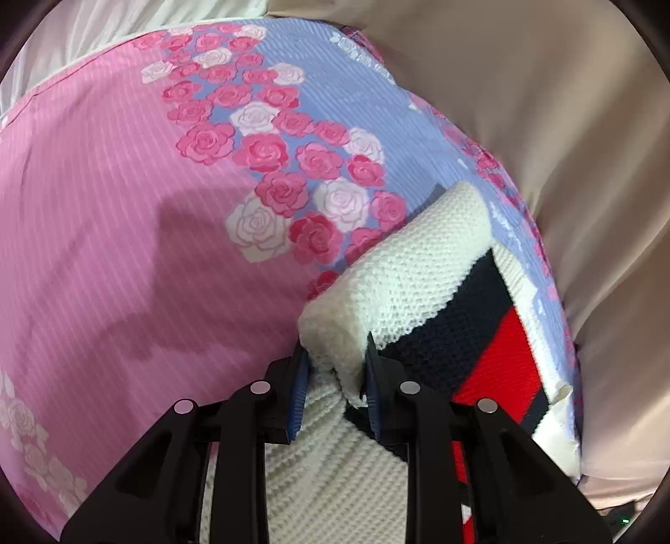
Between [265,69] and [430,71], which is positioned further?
[430,71]

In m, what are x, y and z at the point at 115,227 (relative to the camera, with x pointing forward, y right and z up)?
(0.106, -0.124, 0.026)

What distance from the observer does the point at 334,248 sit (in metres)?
0.160

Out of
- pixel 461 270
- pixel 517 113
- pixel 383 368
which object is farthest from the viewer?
pixel 517 113

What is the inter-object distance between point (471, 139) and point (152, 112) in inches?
15.90

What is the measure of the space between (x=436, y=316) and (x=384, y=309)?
0.042 m

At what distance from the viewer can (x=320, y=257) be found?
0.154 metres

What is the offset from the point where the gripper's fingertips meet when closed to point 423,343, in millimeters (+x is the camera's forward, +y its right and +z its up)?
(4, 50, -4)

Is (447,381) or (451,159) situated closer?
(447,381)

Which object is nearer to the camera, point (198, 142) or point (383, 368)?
point (383, 368)

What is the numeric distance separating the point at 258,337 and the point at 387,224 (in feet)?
0.384

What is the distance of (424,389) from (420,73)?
40.8 centimetres

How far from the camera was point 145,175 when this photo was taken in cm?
11.9

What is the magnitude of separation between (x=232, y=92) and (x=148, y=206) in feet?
0.385

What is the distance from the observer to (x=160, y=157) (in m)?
0.125

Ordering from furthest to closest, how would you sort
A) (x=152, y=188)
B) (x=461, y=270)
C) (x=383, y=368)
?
(x=461, y=270), (x=152, y=188), (x=383, y=368)

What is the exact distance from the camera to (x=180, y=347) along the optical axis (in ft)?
0.360

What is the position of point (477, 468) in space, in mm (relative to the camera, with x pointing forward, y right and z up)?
(50, 41, -56)

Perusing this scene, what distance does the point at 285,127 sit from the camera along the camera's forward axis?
16.9 cm

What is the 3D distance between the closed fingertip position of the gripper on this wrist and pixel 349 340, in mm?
28

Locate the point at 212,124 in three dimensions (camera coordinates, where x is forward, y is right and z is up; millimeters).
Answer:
(144, -85, 105)

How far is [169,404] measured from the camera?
0.324ft

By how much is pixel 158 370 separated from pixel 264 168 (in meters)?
0.135

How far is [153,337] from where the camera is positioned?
10.4cm

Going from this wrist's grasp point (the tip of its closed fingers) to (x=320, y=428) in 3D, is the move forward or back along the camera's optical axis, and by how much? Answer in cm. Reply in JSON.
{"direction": "back", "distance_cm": 2.0}

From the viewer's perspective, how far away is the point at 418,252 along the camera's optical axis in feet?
0.461

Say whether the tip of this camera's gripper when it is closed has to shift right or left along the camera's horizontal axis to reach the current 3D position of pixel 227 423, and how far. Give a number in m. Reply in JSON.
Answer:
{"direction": "left", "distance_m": 0.030}
